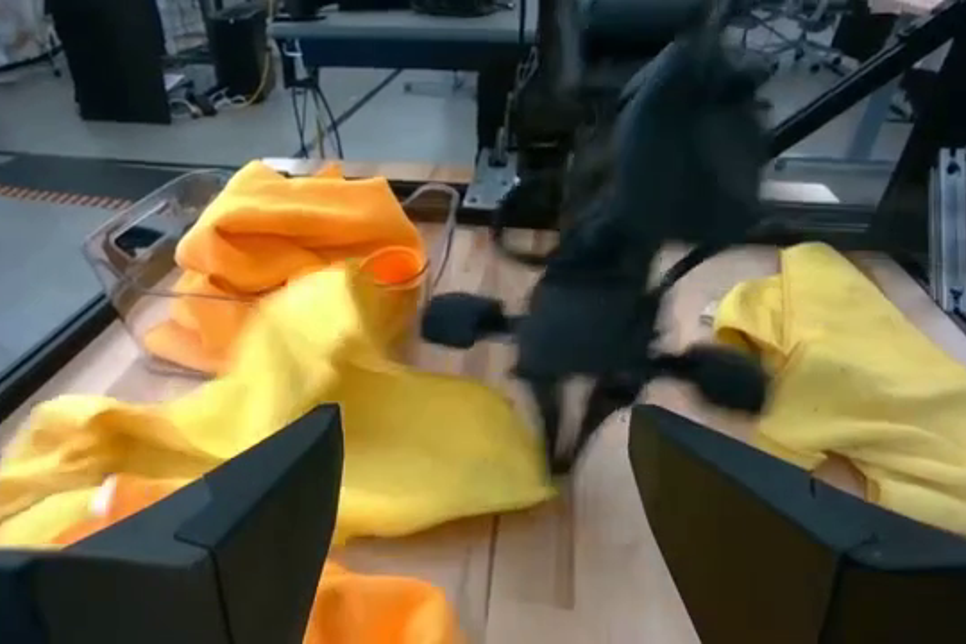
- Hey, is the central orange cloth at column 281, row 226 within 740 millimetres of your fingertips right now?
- yes
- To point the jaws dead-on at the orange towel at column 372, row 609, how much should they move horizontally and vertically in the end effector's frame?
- 4 centimetres left, 15 centimetres down
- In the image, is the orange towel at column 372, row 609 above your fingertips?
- no
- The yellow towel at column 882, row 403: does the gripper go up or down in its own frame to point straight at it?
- down
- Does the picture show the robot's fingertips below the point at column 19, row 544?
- no
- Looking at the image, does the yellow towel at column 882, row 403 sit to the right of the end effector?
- yes
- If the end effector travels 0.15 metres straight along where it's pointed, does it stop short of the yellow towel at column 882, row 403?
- yes
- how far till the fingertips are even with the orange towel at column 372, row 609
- ~10 centimetres
